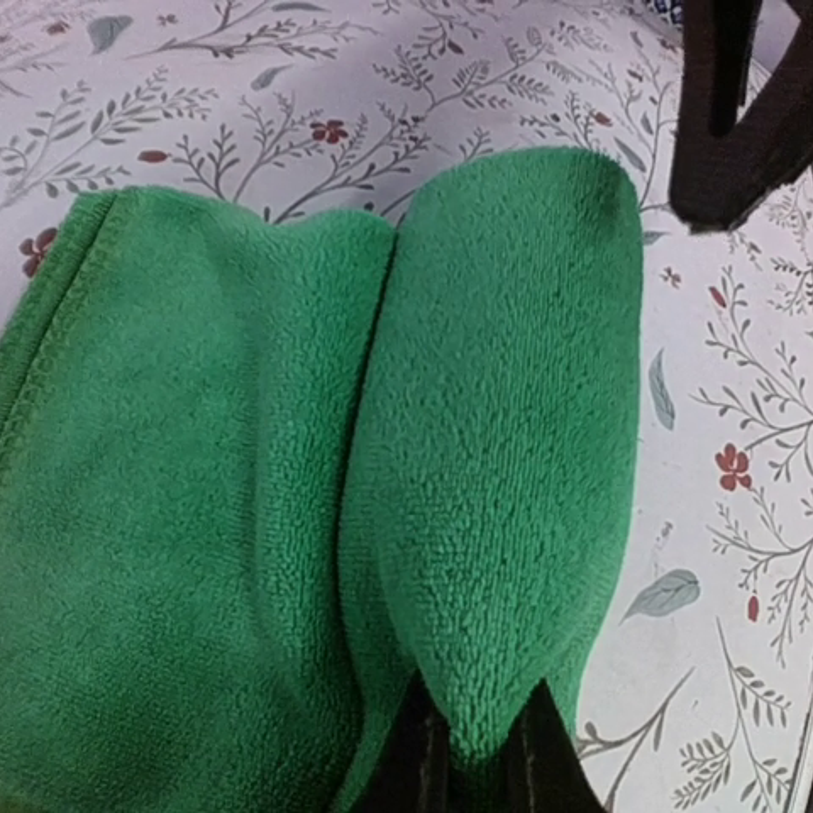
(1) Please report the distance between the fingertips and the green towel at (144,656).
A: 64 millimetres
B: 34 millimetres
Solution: A
